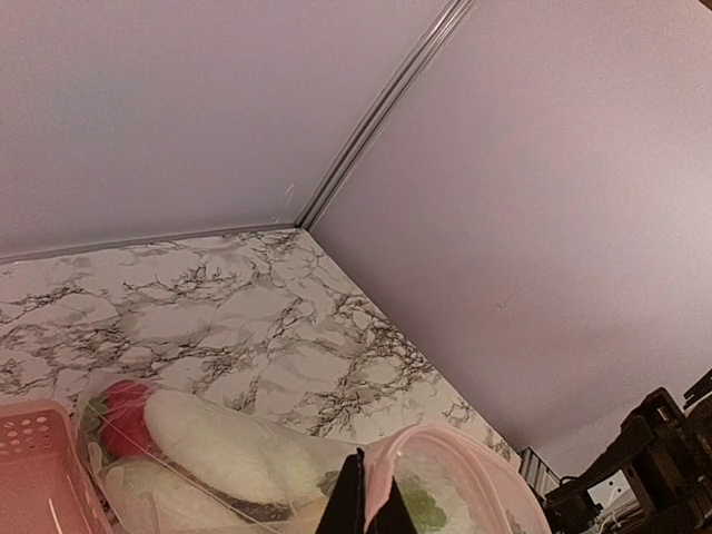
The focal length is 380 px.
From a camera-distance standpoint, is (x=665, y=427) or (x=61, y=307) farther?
(x=61, y=307)

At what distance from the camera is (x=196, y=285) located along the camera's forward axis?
0.524 m

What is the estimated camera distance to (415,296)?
0.779m

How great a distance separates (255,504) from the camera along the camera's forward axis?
206 mm

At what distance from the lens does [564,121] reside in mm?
581

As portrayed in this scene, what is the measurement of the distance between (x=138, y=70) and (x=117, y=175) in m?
0.150

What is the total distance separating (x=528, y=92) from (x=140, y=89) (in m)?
0.639

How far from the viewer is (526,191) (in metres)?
0.639

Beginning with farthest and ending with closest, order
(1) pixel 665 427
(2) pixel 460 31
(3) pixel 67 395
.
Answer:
1. (2) pixel 460 31
2. (3) pixel 67 395
3. (1) pixel 665 427

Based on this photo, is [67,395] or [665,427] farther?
[67,395]

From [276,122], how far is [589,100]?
0.560 meters

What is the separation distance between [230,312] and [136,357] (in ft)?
0.564

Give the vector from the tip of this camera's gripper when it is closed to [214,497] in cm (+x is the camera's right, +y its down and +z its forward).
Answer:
(-9.7, 9.0, 10.7)

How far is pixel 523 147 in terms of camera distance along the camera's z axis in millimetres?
628

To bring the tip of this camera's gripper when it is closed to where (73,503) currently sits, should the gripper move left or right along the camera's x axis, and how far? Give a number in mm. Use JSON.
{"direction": "left", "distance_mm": 257}

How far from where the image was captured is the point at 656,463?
6.55 inches

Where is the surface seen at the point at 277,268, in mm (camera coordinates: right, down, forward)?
(-157, -11, 677)

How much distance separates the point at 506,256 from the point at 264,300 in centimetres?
44.6

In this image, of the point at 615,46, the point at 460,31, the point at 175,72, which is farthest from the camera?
the point at 460,31

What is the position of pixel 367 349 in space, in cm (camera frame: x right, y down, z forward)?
(0.8, 13.3, 65.5)

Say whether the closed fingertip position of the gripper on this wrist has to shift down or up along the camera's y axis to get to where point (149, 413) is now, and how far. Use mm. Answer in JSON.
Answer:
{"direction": "down", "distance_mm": 42}

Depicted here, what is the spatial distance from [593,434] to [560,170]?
0.529 meters

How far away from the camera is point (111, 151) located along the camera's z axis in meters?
0.392

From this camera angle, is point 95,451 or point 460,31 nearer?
point 95,451

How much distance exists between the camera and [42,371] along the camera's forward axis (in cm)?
28.6

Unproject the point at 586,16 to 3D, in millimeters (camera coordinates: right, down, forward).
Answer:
(426, -491, 510)

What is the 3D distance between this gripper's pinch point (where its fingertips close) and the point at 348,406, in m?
0.458
